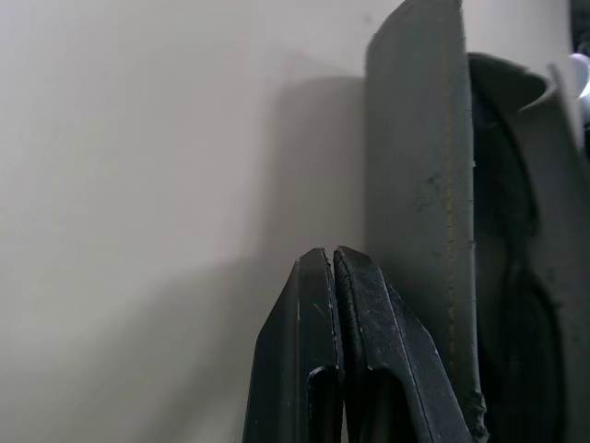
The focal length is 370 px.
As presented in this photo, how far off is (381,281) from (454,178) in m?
0.027

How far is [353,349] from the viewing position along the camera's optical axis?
61 mm

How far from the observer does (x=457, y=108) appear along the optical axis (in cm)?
8.0

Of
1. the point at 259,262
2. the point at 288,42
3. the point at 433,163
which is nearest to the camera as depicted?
the point at 433,163

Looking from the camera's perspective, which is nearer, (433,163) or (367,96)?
(433,163)

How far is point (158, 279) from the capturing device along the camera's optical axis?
0.309ft

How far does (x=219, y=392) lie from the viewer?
9.1 cm

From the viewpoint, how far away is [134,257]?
0.308 ft

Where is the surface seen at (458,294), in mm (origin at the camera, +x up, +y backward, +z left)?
(-14, -73, -33)

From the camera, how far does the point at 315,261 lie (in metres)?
0.082

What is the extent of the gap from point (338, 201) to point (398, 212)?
0.027 meters

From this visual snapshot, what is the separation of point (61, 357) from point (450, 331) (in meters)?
0.086

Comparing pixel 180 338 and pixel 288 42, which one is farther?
pixel 288 42

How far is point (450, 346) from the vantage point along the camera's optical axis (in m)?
0.071

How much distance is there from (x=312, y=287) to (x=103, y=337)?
0.054m

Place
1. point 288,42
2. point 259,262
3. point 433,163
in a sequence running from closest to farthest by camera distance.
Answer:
point 433,163
point 259,262
point 288,42

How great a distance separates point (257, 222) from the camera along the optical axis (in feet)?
0.354

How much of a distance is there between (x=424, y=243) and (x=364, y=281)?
1.9 cm

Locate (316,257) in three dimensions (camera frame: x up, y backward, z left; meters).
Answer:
(-0.008, -0.084, -0.005)

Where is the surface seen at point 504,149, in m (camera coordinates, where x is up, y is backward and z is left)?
(0.032, -0.150, -0.088)

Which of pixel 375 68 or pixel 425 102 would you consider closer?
pixel 425 102

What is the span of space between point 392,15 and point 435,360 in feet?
0.321

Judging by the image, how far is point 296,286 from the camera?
7.3 centimetres
